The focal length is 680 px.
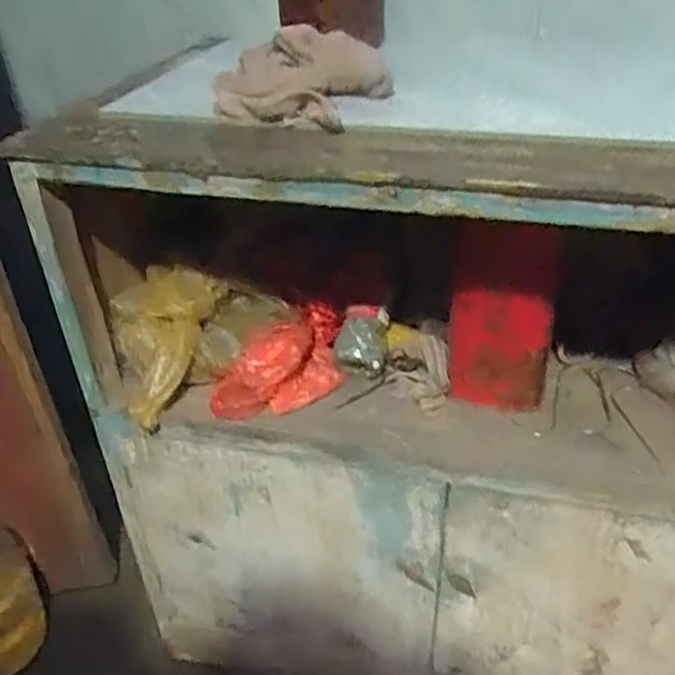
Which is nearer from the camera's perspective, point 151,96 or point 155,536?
point 151,96

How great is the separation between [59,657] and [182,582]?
1.772 feet

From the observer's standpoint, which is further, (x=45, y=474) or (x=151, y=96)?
(x=45, y=474)

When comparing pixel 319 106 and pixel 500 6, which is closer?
pixel 319 106

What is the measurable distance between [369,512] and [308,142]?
44.0 cm

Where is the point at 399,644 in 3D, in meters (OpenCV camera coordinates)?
(0.089, 0.441, 0.988)

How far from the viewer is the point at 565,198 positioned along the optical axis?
1.780ft

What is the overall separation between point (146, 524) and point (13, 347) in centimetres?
33.9

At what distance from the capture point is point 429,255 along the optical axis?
2.698 feet

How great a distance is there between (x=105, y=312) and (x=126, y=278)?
0.158 feet

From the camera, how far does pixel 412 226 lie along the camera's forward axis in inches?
31.37

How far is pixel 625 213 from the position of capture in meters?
0.542

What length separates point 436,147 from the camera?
0.630 m

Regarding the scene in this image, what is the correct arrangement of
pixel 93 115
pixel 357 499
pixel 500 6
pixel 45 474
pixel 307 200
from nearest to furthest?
pixel 307 200 < pixel 93 115 < pixel 357 499 < pixel 500 6 < pixel 45 474

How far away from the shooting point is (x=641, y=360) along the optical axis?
0.849 m

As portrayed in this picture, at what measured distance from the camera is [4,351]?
103.4cm

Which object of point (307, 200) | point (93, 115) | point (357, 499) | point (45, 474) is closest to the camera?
point (307, 200)

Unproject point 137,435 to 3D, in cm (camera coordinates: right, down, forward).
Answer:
(-24.9, 12.1, 86.0)

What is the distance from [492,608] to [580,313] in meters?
0.388

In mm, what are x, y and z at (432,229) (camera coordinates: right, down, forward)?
(110, -126, 793)

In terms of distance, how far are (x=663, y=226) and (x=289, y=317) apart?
50.3 centimetres

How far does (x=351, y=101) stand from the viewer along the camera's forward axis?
72.7 centimetres

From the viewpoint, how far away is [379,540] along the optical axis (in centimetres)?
86.6
